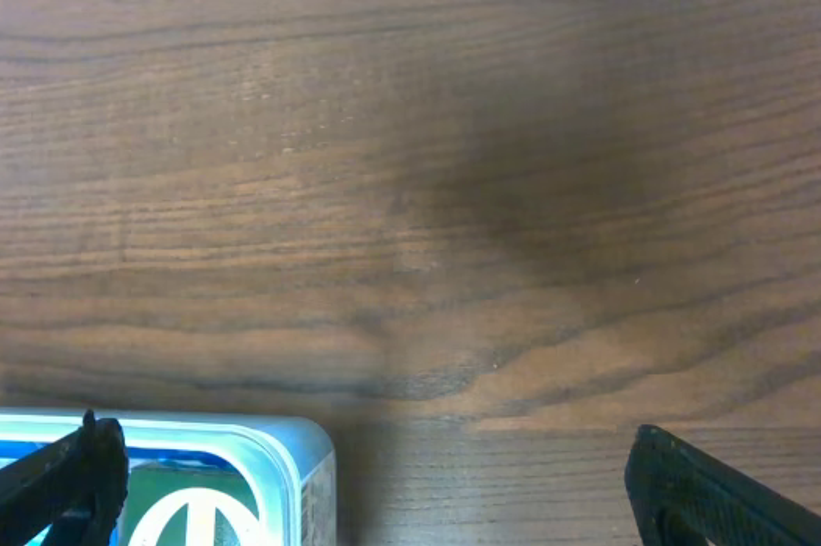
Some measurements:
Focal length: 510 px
### The container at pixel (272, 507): how far in front of the fingers, along the direction the hand points in cm?
Close to 4.5cm.

### Relative to the gripper, how far over to the left or right is the container in cm?
My estimate is 3.3cm to the left.

### In the wrist cam view, is the container up or down from where the gripper points, and by how much in cm?
Moving 6.3cm down aligns it.

